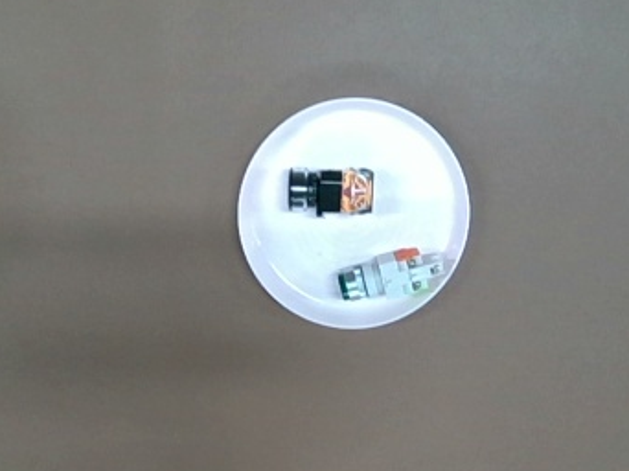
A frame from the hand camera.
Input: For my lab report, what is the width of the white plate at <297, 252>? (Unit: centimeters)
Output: 18.4 cm.
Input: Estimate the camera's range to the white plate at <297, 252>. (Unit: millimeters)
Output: 592 mm.
